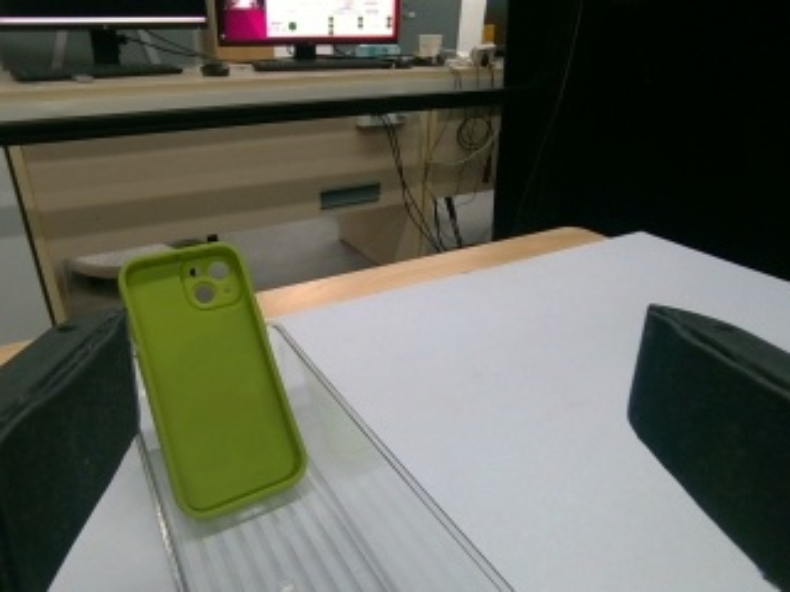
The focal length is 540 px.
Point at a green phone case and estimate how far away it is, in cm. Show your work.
Pixel: (211, 376)
Edges: (173, 249), (251, 514)
Size in the image = sqrt((251 - 173)**2 + (514 - 249)**2) = 276 px
Actual size ~ 16.0 cm
Depth = focal length * actual size / size in the image = 540 * 16.0 / 276 = 31.3 cm
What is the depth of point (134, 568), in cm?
26.7
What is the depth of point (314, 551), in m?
0.272
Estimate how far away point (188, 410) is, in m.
0.302
